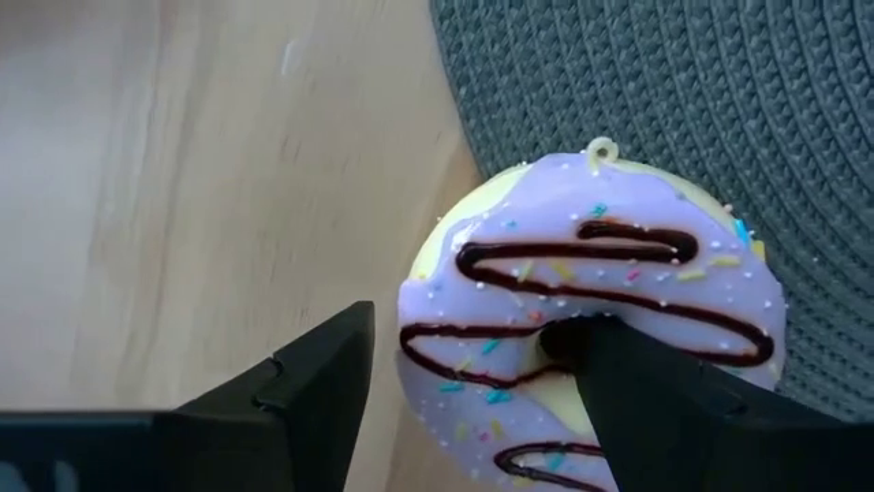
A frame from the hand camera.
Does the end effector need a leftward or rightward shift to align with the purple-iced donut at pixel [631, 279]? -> The purple-iced donut at pixel [631, 279]? right.
